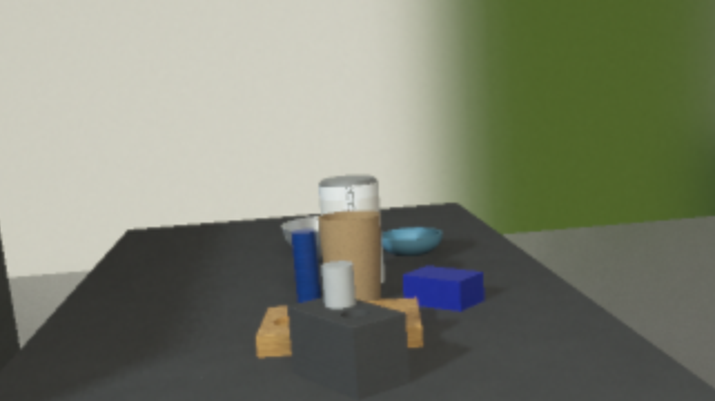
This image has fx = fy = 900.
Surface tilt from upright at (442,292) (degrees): 1°
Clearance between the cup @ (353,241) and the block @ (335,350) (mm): 155 mm
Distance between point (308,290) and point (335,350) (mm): 275 mm
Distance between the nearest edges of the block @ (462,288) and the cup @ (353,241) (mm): 26 mm
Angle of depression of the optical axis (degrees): 8°
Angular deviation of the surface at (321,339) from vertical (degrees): 0°
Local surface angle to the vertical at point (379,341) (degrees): 0°
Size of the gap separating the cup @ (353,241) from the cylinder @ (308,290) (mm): 7 mm
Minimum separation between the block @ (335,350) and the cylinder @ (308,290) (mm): 193 mm
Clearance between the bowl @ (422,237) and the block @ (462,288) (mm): 177 mm
